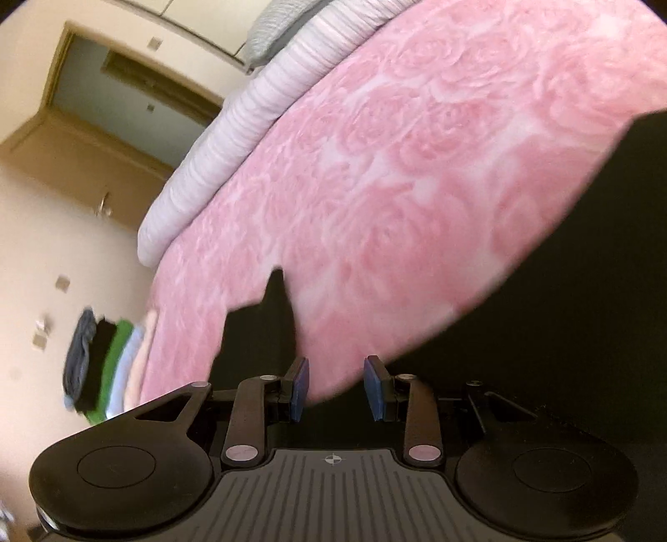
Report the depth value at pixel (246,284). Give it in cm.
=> approx. 34.4 centimeters
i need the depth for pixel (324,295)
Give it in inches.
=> approx. 8.9 inches
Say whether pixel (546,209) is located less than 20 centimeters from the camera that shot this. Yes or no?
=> yes
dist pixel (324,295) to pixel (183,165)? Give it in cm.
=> approx. 70.2 centimeters
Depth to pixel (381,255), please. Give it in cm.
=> approx. 20.0 centimeters
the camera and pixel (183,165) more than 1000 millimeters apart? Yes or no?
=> no
